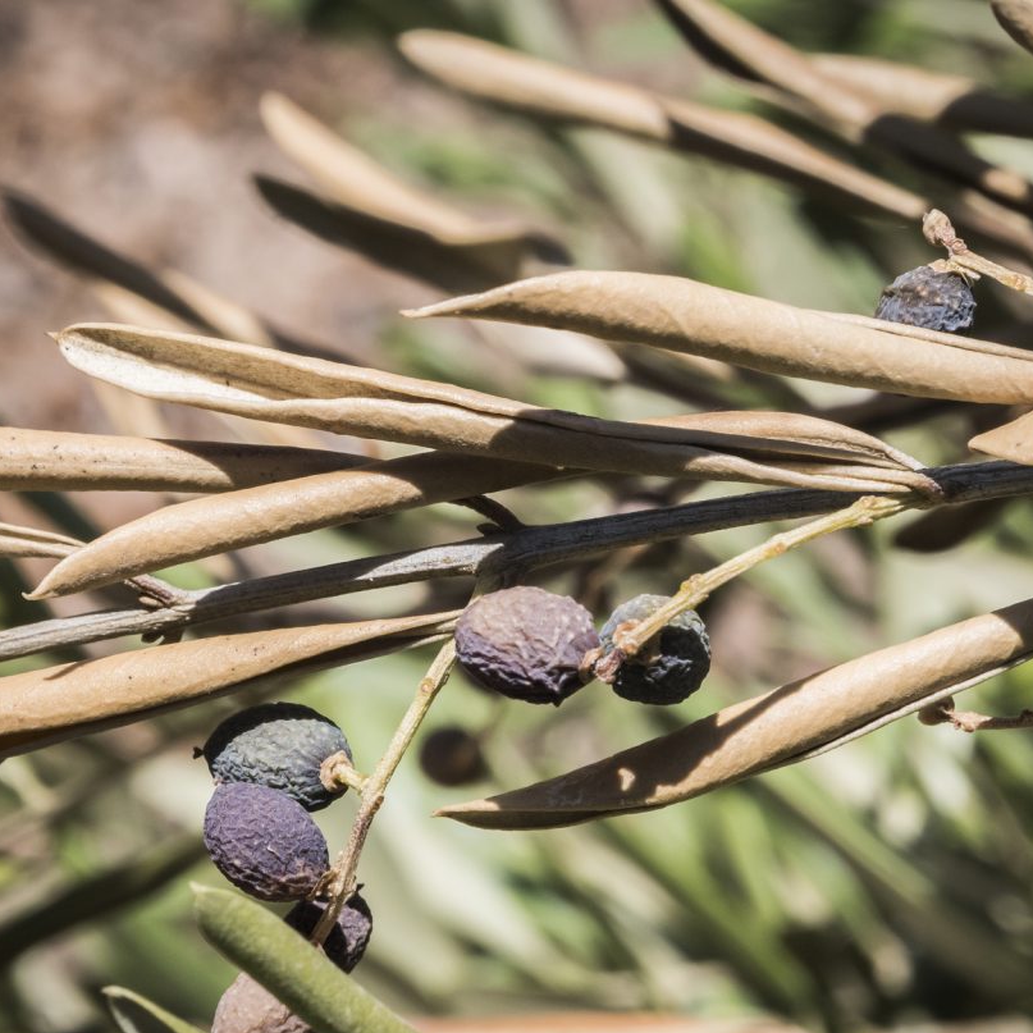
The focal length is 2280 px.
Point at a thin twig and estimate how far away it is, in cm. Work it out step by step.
Pixel: (743, 566)
Edges: (595, 664), (920, 501)
Span in pixels = √((920 − 595)² + (664 − 501)²) = 364 px
Actual span ≈ 2.5 cm
Depth = focal length × actual span / span in pixels = 2280 × 2.5 / 364 = 15.7 cm
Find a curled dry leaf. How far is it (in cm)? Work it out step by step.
Pixel: (379, 497)
Edges: (45, 576), (917, 465)
Span in pixels = √((917 − 45)² + (576 − 465)²) = 879 px
Actual span ≈ 6.3 cm
Depth = focal length × actual span / span in pixels = 2280 × 6.3 / 879 = 16.3 cm
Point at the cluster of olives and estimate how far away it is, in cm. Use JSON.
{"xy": [277, 856], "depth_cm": 16.8}
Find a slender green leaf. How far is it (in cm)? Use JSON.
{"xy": [327, 996], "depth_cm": 15.7}
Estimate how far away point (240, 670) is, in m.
0.17
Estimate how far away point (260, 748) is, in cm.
17.1
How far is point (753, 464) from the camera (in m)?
0.16
